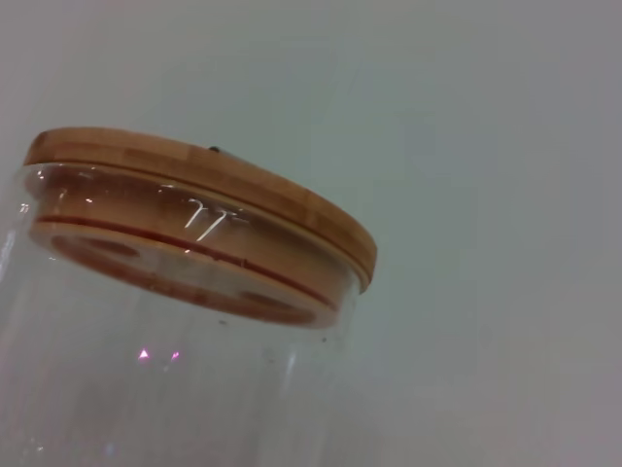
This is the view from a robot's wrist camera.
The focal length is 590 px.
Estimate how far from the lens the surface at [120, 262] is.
28 cm

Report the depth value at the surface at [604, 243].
35 cm

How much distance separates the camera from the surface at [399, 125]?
39 cm

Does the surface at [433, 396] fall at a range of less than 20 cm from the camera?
No

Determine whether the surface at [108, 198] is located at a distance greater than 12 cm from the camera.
Yes

